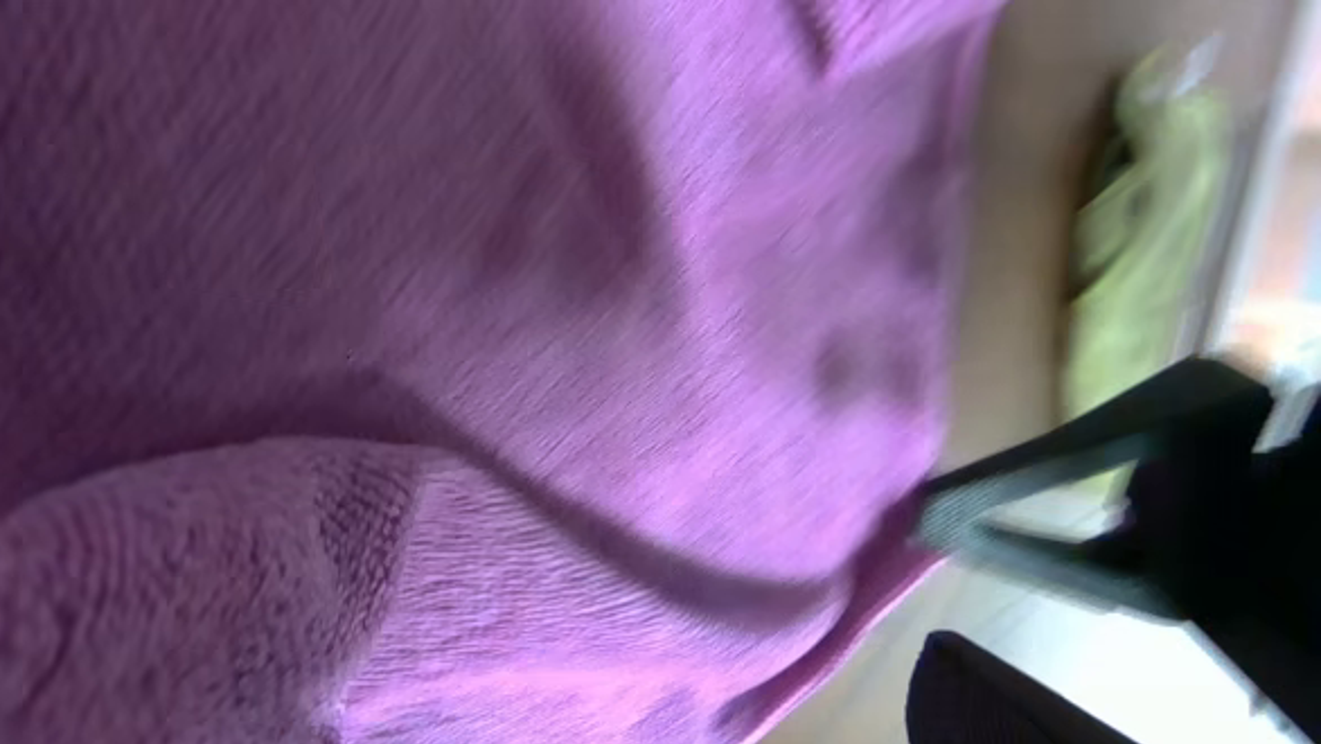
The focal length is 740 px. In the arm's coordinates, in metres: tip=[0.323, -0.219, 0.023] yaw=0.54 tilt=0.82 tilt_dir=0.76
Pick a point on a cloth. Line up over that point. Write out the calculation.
Cloth: at (411, 300)
Going straight down, the gripper lands at: (450, 575)
Offset right in the image ~ -0.002 m
Offset up in the image ~ 0.044 m
Image right, in the arm's axes = (cos(yaw), sin(yaw)) = (cos(0.54), sin(0.54)) = (0.858, 0.514)
Image up, in the arm's axes = (-sin(yaw), cos(yaw)) = (-0.514, 0.858)
Move = offset right * image right + offset up * image up = -0.002 * (0.858, 0.514) + 0.044 * (-0.514, 0.858) = (-0.024, 0.037) m
New position = tip + move = (0.323, -0.219) + (-0.024, 0.037) = (0.299, -0.182) m
Length of the move = sqrt((-0.024)**2 + 0.037**2) = 0.044 m
Lined up before the move (within 0.02 m)? 0.044 >= 0.02, so no
